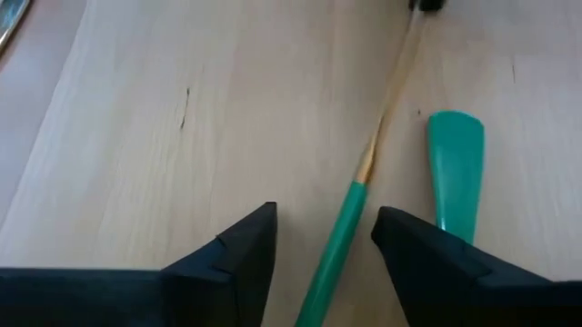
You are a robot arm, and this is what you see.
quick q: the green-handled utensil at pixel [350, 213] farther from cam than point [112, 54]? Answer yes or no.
no

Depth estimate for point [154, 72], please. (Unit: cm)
The depth is 13.3 centimetres.

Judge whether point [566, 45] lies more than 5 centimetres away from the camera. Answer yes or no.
yes

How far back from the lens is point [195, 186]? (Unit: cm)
That's 11.5 centimetres.

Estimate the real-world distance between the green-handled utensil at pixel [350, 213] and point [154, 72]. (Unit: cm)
~10.7 centimetres

